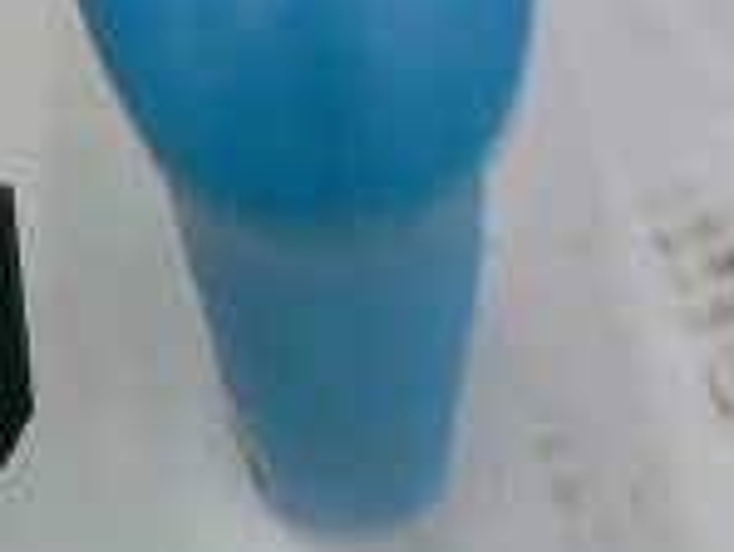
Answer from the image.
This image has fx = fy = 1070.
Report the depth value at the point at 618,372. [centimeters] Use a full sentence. The picture puts the point at 618,372 at a depth of 25.4 centimeters.
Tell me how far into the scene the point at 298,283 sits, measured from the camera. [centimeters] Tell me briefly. The depth at the point at 298,283 is 12.6 centimeters.
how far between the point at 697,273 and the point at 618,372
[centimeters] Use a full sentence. A string stretched from the point at 697,273 to the point at 618,372 would measure 3.4 centimeters.
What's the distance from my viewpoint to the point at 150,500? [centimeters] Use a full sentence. In this image, the depth of the point at 150,500 is roughly 24.2 centimeters.
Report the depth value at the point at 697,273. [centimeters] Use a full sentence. In camera coordinates, the point at 697,273 has a depth of 26.5 centimeters.
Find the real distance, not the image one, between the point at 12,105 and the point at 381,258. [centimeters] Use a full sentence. The 3D distance between the point at 12,105 and the point at 381,258 comes to 20.0 centimeters.
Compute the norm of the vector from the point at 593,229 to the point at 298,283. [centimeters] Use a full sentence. The segment joining the point at 593,229 and the point at 298,283 has a length of 15.9 centimeters.
